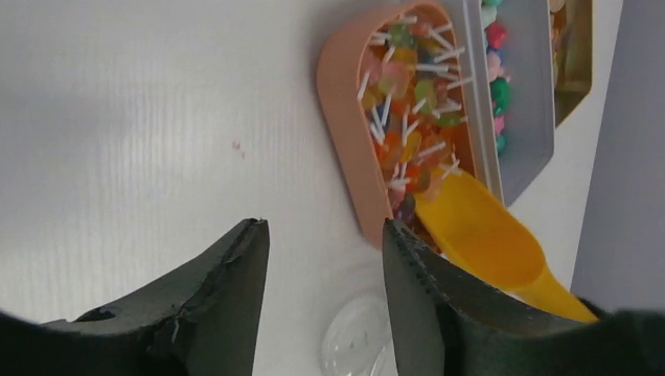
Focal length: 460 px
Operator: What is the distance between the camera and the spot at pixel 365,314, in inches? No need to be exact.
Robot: 15 in
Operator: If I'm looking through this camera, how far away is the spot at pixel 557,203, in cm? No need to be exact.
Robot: 63 cm
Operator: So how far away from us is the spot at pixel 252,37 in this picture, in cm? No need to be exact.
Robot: 26 cm
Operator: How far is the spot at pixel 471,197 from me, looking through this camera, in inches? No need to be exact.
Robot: 14 in
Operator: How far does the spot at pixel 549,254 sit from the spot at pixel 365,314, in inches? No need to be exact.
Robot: 15 in
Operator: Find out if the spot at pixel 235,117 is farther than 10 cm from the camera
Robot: yes
